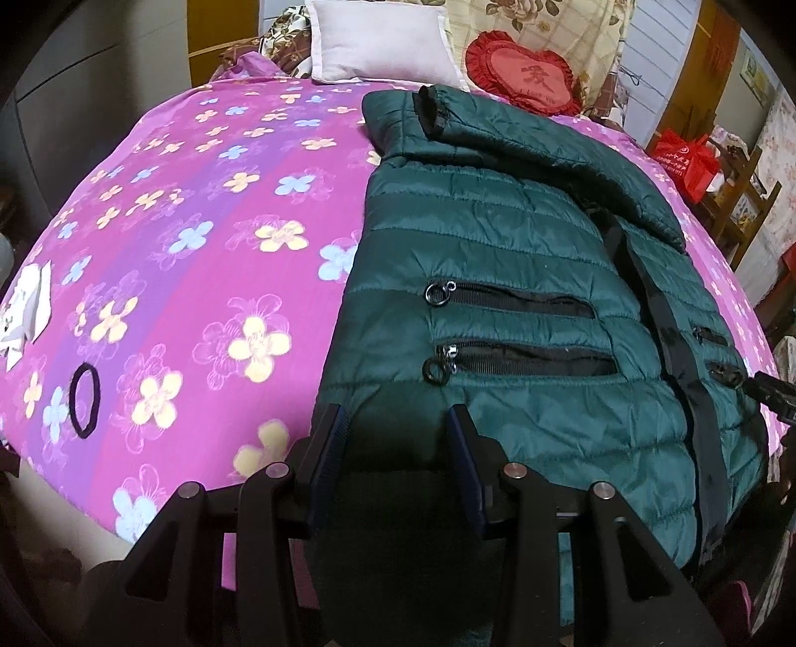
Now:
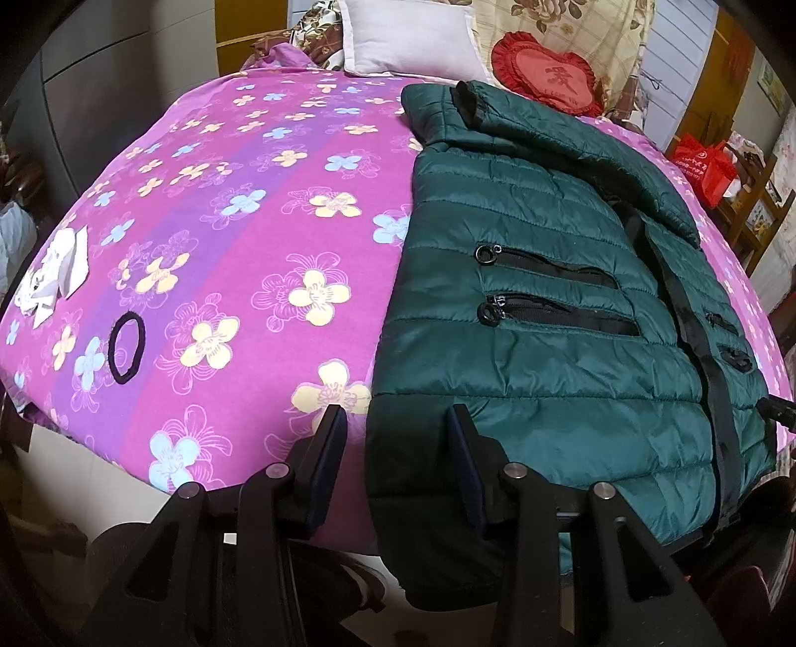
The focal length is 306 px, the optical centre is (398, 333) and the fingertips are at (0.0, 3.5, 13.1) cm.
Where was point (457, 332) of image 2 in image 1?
[398, 397]
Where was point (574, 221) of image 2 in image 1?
[545, 239]
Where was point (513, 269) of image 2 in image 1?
[470, 308]
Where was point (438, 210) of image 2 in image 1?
[385, 241]
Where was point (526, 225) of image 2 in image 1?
[489, 249]
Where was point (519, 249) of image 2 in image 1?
[478, 282]
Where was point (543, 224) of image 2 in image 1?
[509, 246]
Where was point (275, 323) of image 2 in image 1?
[216, 379]
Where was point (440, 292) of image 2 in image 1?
[380, 348]
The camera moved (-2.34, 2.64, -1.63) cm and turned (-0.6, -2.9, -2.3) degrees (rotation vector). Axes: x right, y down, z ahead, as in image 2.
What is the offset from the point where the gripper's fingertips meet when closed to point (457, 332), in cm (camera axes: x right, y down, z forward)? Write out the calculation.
Match in image 1: (398, 397)
Lens distortion: small
With the camera's turn undone = (398, 397) rotated by (0.6, 2.9, 2.3) degrees = (411, 394)
Disparity in y = 394 - 332 = 62 px
Pixels from centre = 394 - 333 = 61 px
Depth = (focal length · move down - pixels from centre · move ahead) / disparity = (306 · 2.64 - 61 · (-1.63)) / 62 = (807.84 - (-99.43)) / 62 = 907.27 / 62 = 14.6 cm
Right of the camera = (x - centre x) · depth / focal length = (457 - 398) · 14.6 / 306 = 2.8 cm
Down from the camera = (y - centre y) · depth / focal length = (332 - 333) · 14.6 / 306 = 0.0 cm
Offset = (right, down, depth) - fingertips = (2.8, 0.0, 14.6) - (0.0, 3.5, 13.1) = (2.8, -3.5, 1.5) cm
Would the fingertips close on that exact spot? no
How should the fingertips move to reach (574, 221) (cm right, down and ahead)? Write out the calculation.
Match in image 1: (545, 239)
Lens distortion: too large to triangulate
Depth ≈ 21.4 cm
Right of the camera ≈ 14.8 cm
Down from the camera ≈ -9.4 cm
Offset = (right, down, depth) - fingertips = (14.8, -9.4, 21.4) - (0.0, 3.5, 13.1) = (14.8, -12.9, 8.3) cm
Would the fingertips close on that exact spot? no
